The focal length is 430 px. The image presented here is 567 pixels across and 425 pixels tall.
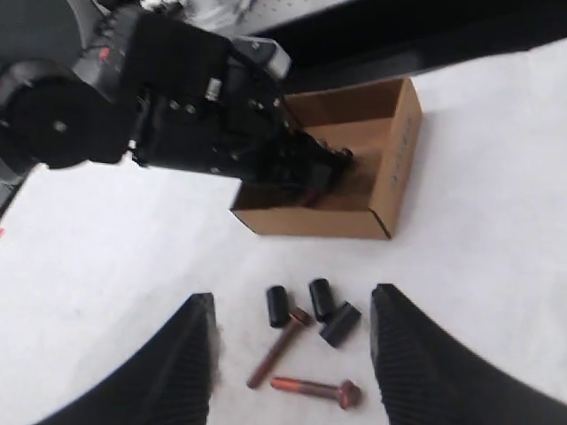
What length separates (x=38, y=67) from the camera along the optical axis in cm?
24.6

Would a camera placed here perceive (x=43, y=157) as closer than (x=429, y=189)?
Yes

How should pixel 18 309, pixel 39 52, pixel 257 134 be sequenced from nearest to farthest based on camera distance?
1. pixel 257 134
2. pixel 18 309
3. pixel 39 52

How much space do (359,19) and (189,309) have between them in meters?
0.492

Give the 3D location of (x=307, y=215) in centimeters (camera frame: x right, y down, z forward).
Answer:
(2.0, 1.9, 38.0)

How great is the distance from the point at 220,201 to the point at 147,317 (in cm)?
14.9

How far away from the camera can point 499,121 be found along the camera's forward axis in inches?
15.69

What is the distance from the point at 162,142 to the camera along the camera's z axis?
0.283 m

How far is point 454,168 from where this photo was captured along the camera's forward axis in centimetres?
39.2

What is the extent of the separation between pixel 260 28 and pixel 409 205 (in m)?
0.353

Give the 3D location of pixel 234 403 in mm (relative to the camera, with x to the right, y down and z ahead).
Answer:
(-42, 172, 360)

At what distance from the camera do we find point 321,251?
15.99 inches

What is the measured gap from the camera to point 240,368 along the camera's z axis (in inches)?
14.76

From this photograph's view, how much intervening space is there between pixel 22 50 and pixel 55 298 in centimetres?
107.7

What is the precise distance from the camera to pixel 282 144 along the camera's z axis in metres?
0.354

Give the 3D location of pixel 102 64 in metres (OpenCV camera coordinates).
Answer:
(-0.114, -0.081, 0.274)

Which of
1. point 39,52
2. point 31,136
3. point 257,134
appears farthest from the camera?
point 39,52

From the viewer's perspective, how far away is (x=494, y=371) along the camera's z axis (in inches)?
3.07

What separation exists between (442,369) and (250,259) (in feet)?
1.213

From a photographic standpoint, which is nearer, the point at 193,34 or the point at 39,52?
the point at 193,34

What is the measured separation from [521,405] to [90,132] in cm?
25.7

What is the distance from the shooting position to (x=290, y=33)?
1.870 ft

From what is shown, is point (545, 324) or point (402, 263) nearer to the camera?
point (545, 324)
